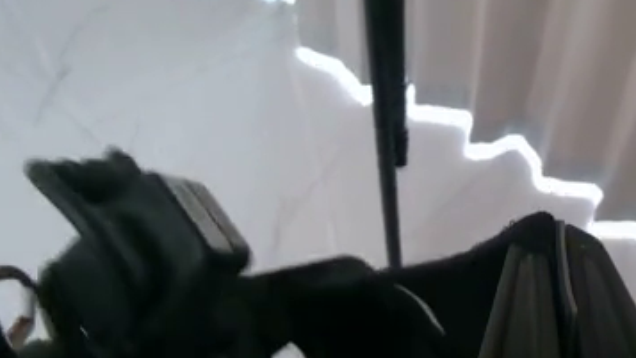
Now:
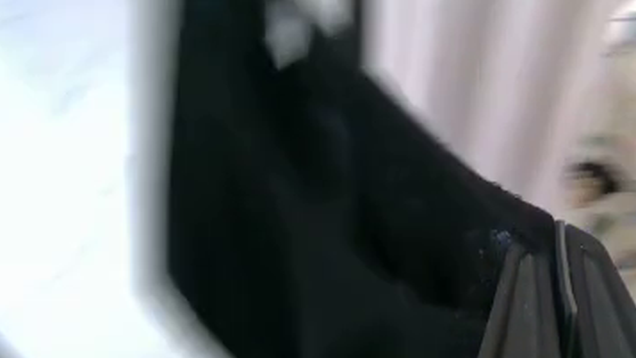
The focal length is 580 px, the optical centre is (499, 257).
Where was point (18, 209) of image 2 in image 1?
[20, 222]
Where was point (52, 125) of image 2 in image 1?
[44, 118]
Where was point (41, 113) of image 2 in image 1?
[30, 104]
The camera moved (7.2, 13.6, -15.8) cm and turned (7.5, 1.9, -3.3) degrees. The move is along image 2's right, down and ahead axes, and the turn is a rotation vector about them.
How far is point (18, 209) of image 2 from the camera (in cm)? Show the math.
In image 1: (20, 222)
Lens distortion: small
Without the rotation = (20, 222) rotated by (-7.5, -1.9, 3.3) degrees = (-11, 269)
Disparity in y = 269 - 209 = 60 px
Pixels from centre = 269 - 257 = 12 px
Depth = (focal length · move down - pixels from centre · move ahead) / disparity = (580 · 13.6 - 12 · (-15.8)) / 60 = (7888 - (-189.6)) / 60 = 8077.6 / 60 = 134.6 cm
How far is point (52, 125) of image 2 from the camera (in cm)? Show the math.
In image 1: (44, 118)
Lens distortion: small
Without the rotation = (44, 118) rotated by (-7.5, -1.9, 3.3) degrees = (31, 167)
Disparity in y = 167 - 125 = 42 px
Pixels from centre = 167 - 257 = -90 px
Depth = (focal length · move down - pixels from centre · move ahead) / disparity = (580 · 13.6 - (-90) · (-15.8)) / 42 = (7888 - 1422) / 42 = 6466 / 42 = 154.0 cm
